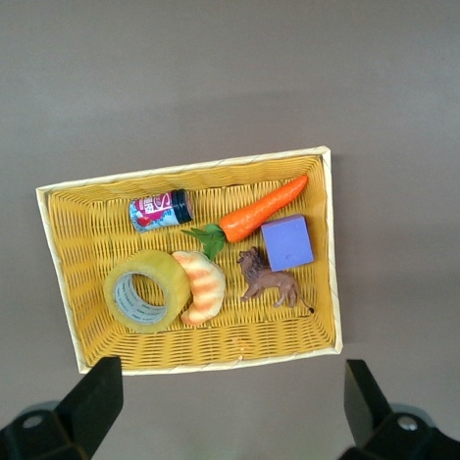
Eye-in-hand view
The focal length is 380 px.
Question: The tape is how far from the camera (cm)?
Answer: About 55.5 centimetres

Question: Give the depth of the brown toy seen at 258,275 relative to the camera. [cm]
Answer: About 55.1 centimetres

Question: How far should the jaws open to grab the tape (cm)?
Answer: About 12.0 centimetres

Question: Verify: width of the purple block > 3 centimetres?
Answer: Yes

